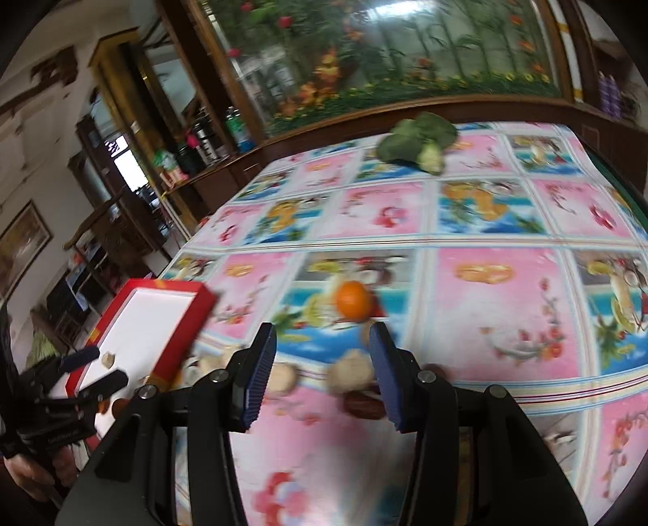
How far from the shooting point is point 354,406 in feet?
0.443

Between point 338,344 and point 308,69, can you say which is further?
point 308,69

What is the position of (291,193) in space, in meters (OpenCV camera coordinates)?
(-0.056, -0.140, 0.458)

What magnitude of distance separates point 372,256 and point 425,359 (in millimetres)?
121

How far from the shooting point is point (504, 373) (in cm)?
11.7

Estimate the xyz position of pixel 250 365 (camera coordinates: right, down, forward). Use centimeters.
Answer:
(-2.5, 3.5, 8.2)

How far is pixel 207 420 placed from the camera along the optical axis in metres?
0.054

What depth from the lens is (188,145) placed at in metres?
1.444

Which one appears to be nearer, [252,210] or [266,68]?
[252,210]

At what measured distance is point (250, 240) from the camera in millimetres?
373

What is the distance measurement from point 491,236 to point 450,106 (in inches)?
40.87

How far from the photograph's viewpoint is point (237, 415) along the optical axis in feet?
0.208

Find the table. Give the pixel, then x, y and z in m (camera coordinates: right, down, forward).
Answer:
(486, 283), at (0.134, 0.013, 0.171)

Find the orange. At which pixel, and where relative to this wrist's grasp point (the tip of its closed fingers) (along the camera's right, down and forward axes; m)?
(353,302), offset (0.023, -0.011, 0.051)

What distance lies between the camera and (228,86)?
1126 mm

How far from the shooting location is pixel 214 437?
0.049 meters

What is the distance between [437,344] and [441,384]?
9.8 cm

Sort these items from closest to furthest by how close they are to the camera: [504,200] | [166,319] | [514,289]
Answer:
[514,289], [504,200], [166,319]

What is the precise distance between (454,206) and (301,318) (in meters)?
0.212
